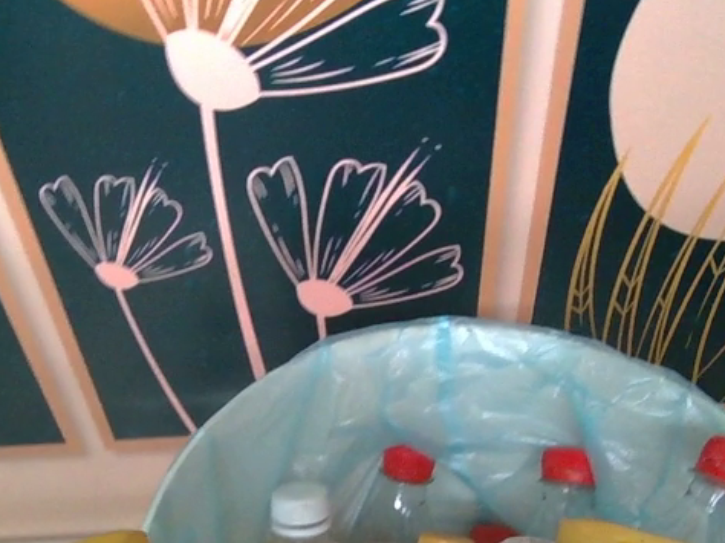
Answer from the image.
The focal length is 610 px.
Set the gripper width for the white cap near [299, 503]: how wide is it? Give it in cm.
3.0 cm

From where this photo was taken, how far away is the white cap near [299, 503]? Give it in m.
0.308 m

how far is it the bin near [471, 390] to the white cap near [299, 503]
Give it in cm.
11.1 cm

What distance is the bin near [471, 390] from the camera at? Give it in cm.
33.2 cm

